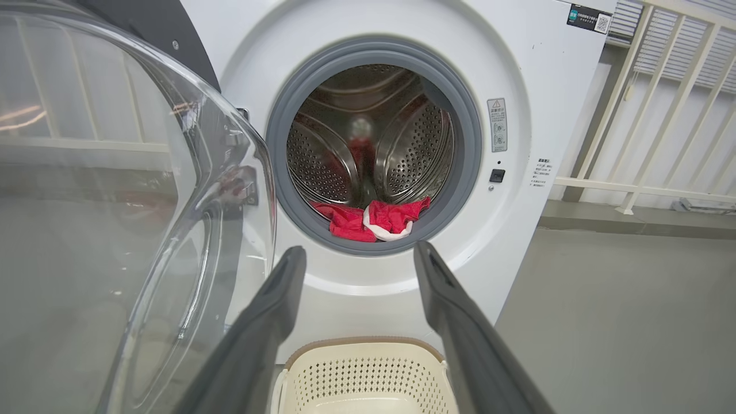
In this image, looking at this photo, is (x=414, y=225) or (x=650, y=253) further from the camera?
(x=650, y=253)

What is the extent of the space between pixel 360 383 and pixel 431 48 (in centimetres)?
57.2

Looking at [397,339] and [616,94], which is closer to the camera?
[397,339]

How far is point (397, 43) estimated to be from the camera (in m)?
0.348

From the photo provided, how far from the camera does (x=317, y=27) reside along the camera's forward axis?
1.078 feet

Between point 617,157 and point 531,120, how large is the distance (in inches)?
41.24

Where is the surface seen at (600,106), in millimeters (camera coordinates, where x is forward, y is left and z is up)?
(1008, -860, 337)

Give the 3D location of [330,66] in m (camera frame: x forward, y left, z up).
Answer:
(0.346, 0.043, 0.162)

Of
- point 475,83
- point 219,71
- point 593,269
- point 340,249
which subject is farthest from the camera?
point 593,269

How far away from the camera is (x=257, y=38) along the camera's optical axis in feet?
1.049

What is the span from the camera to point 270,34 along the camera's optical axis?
0.323 metres

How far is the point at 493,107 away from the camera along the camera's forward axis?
38.8 centimetres

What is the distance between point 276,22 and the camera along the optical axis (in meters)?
0.316

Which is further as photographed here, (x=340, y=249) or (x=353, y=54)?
(x=340, y=249)

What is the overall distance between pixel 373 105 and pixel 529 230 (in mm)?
395

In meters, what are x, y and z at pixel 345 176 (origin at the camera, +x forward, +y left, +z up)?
(0.707, 0.050, 0.053)

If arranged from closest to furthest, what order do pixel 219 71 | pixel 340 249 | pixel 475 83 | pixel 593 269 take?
pixel 219 71 → pixel 475 83 → pixel 340 249 → pixel 593 269

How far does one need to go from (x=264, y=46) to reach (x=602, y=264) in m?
1.256

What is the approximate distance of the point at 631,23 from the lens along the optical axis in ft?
2.866

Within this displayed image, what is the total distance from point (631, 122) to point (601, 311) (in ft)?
2.393

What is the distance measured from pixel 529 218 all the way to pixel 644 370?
553mm

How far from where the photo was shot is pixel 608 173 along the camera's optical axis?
1131mm

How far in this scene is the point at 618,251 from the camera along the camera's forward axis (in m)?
1.085
